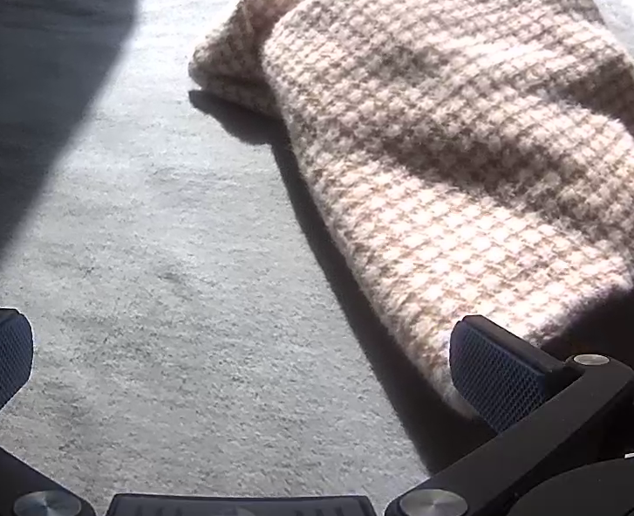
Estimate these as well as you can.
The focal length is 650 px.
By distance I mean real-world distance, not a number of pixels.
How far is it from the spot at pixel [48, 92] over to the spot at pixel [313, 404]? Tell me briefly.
~309 millimetres
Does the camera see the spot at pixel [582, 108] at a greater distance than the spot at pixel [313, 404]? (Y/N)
Y
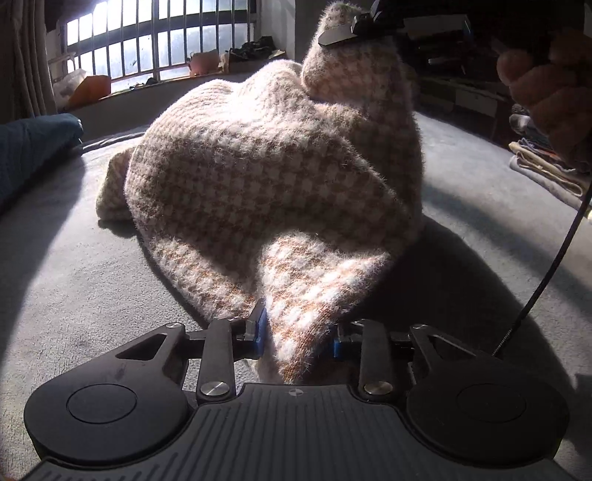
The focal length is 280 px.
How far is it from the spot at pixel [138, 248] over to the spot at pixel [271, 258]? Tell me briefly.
~149 millimetres
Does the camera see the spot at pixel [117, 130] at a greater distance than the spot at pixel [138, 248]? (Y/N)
Y
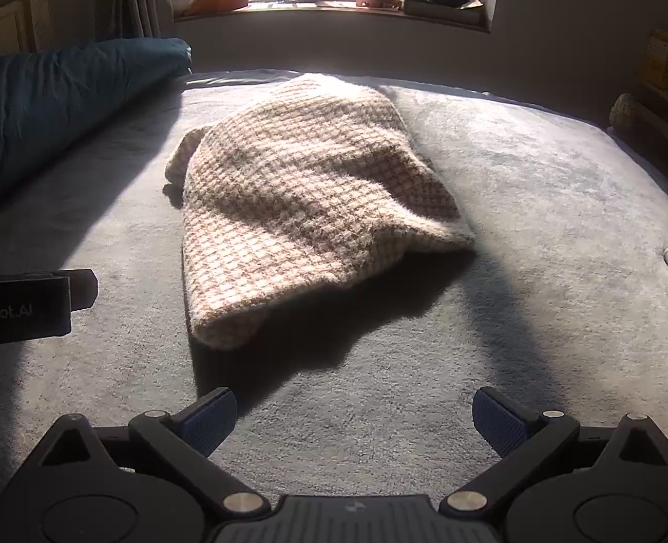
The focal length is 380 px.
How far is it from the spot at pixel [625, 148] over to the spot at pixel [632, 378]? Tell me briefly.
~810 millimetres
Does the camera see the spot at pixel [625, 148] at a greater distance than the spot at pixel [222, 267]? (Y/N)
Y
